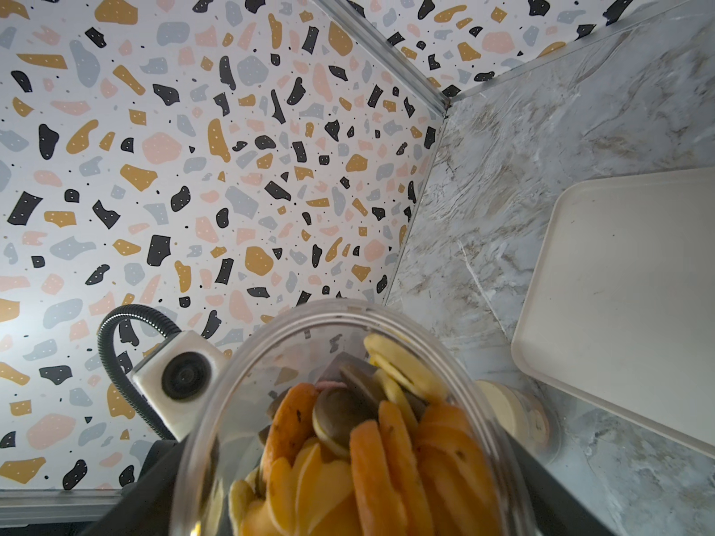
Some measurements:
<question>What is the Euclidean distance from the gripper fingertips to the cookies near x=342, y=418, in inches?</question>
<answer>1.0 inches.</answer>
